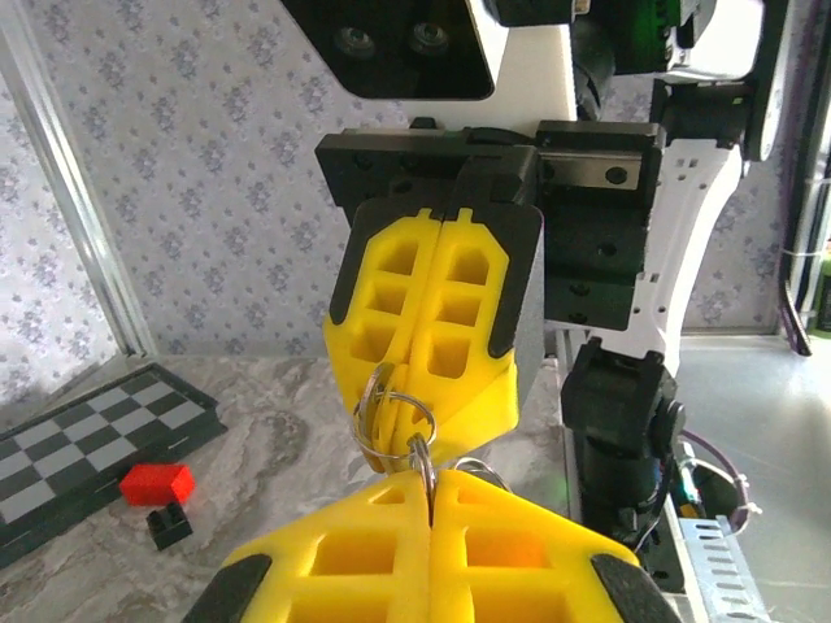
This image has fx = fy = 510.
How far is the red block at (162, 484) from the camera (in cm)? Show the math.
Physical size ≈ 7.1 cm
Edge pixels: (120, 484), (194, 484)
Size in the image = 194 − 120 = 74 px
Distance from the camera = focal length × physical size ÷ size in the image = 510 × 7.1 ÷ 74 = 48.9 cm
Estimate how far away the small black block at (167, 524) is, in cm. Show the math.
Physical size ≈ 3.3 cm
Edge pixels: (160, 510), (176, 542)
Size in the image = √((176 − 160)² + (542 − 510)²) = 36 px
Distance from the camera = focal length × physical size ÷ size in the image = 510 × 3.3 ÷ 36 = 46.8 cm
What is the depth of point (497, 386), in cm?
11.9
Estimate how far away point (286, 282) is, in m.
0.814
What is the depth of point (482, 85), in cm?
11.4
